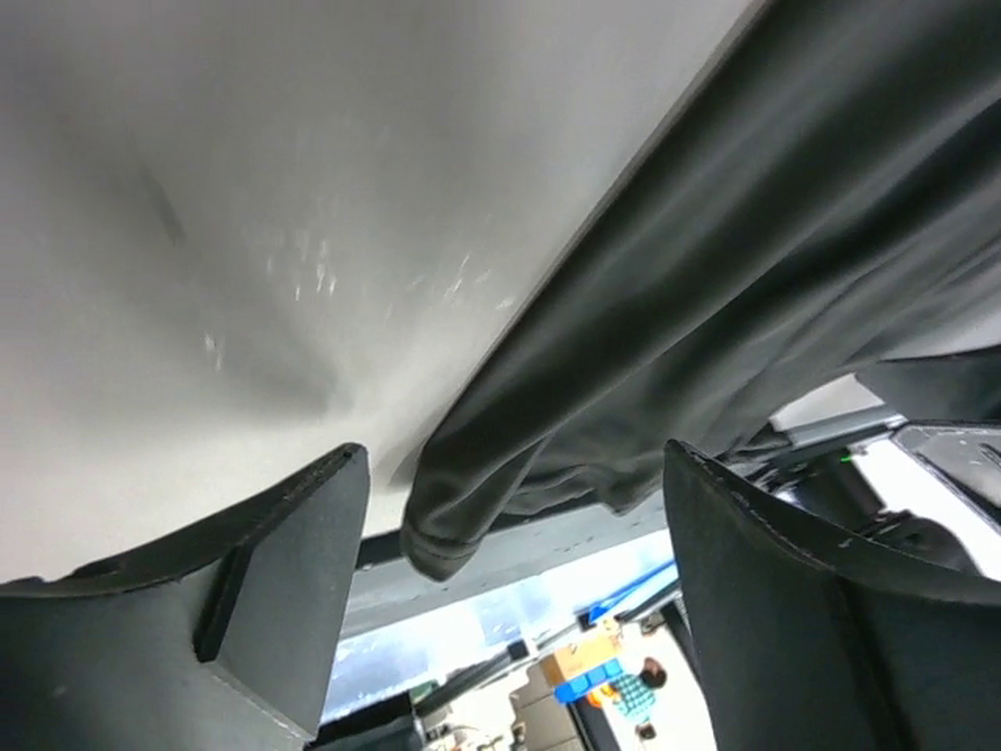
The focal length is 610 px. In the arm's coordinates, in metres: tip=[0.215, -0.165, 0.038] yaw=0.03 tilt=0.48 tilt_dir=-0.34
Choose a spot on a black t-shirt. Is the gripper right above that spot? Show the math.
Black t-shirt: at (704, 298)
Going straight down, the gripper lands at: (467, 366)
Gap right in the image ≈ 0.059 m
Gap up in the image ≈ 0.017 m
Image right, in the arm's axes = (cos(yaw), sin(yaw)) = (cos(0.03), sin(0.03)) = (1.000, 0.030)
Image up, in the arm's axes = (-sin(yaw), cos(yaw)) = (-0.030, 1.000)
Move = gap right × image right + gap up × image up = 0.059 × (1.000, 0.030) + 0.017 × (-0.030, 1.000) = (0.058, 0.019) m
New position = tip + move = (0.215, -0.165) + (0.058, 0.019) = (0.273, -0.146) m
Distance to move = √(0.058² + 0.019²) = 0.061 m
Lined up (within 0.02 m)? 0.061 ≥ 0.02, so no
